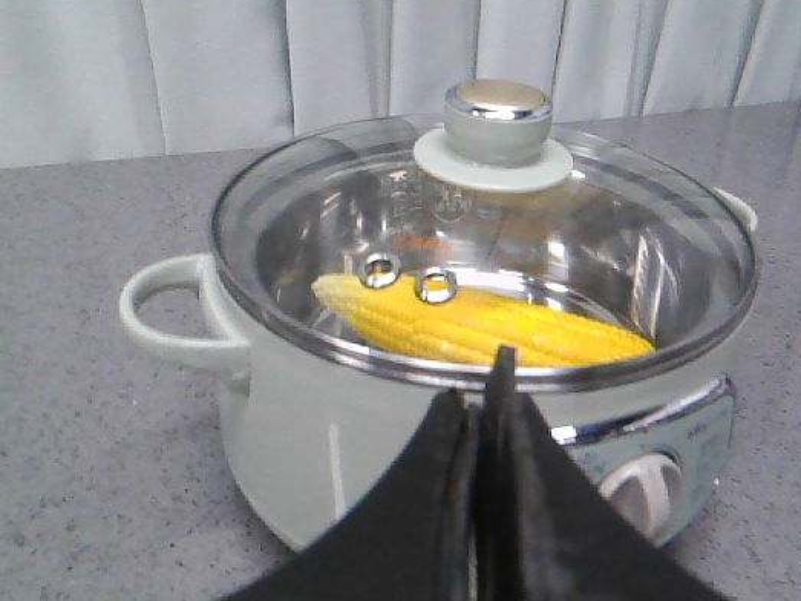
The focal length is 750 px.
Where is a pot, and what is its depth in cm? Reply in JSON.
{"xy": [308, 431], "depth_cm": 27.4}
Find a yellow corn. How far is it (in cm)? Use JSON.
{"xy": [477, 328], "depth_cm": 34.2}
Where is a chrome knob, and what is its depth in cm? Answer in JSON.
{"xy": [498, 112], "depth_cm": 29.6}
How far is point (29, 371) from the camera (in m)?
0.436
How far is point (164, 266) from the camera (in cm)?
31.5
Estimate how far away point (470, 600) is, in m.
0.092
